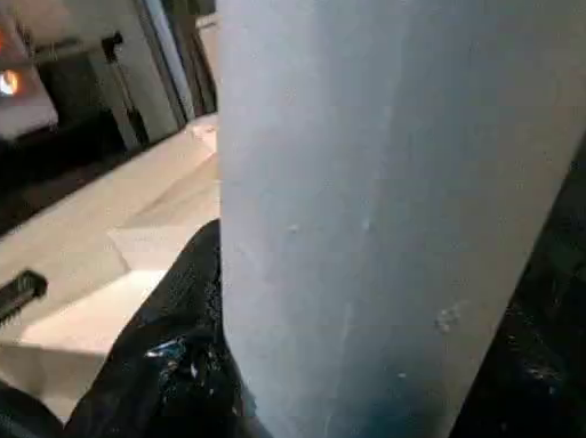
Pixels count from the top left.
What is the distance between the camera and the point at column 537, row 0? Reply in plain English.

The distance from the camera to the point at column 537, row 0 is 40 millimetres.

How much is the distance from the point at column 344, row 332 to the point @ column 410, row 170? Reply in plain English.

The Euclidean distance from the point at column 344, row 332 to the point @ column 410, row 170 measures 23 millimetres.

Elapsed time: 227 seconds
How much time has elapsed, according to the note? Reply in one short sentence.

The elapsed time is 227 seconds.

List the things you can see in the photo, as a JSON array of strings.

["large smooth pale grey object", "shiny black gripper-like parts", "light cream panels", "small black object at the left edge", "glowing orange light"]

What is the depth value of the point at column 425, row 259? Reply in plain English.

From where the picture was taken, the point at column 425, row 259 is about 53 millimetres away.

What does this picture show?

A blurry close-up of a large, smooth, pale grey object between shiny black gripper-like parts, with light-coloured panels and a dim room behind it.

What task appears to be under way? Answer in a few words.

Holding or handling a pale grey object

Tell me the distance from the camera to the point at column 367, row 372. Reply in plain English.

The point at column 367, row 372 sits 61 millimetres from the camera.

